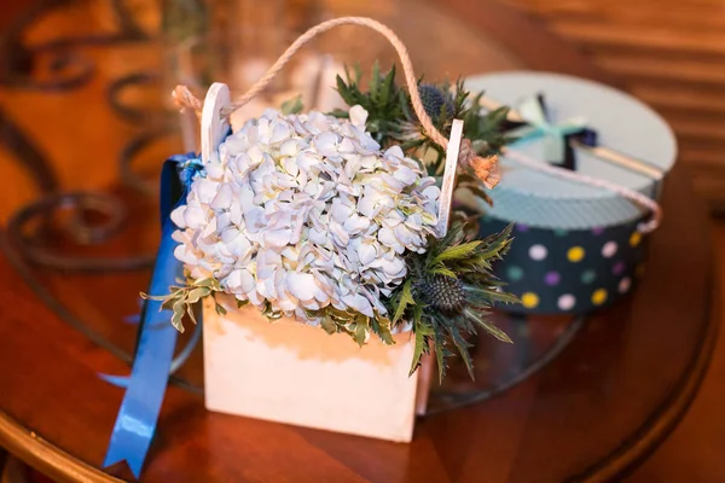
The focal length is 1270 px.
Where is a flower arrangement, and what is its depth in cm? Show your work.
Pixel: (344, 220)
Endpoints: (173, 213), (509, 230)
Size in pixels = sqrt((509 - 173)^2 + (230 - 213)^2) = 336 px
True size: about 19.2 cm
Depth = focal length * true size / size in pixels = 1270 * 19.2 / 336 = 72.6 cm
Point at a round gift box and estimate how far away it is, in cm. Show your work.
Pixel: (567, 213)
Endpoints: (564, 312), (584, 80)
Size in pixels = sqrt((584 - 564)^2 + (312 - 80)^2) = 233 px
True size: about 16.9 cm
Depth = focal length * true size / size in pixels = 1270 * 16.9 / 233 = 92.1 cm
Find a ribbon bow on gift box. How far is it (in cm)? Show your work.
Pixel: (549, 132)
Endpoints: (516, 115), (592, 145)
Size in pixels = sqrt((592 - 516)^2 + (145 - 115)^2) = 82 px
True size: about 6.2 cm
Depth = focal length * true size / size in pixels = 1270 * 6.2 / 82 = 96.0 cm
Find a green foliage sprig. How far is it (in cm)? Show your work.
Pixel: (406, 122)
Endpoints: (337, 91), (509, 139)
Size in pixels = sqrt((509 - 337)^2 + (139 - 91)^2) = 179 px
True size: about 11.4 cm
Depth = focal length * true size / size in pixels = 1270 * 11.4 / 179 = 80.9 cm
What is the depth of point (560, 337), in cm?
92.7
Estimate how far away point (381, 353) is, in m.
0.775
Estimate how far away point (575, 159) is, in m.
0.943
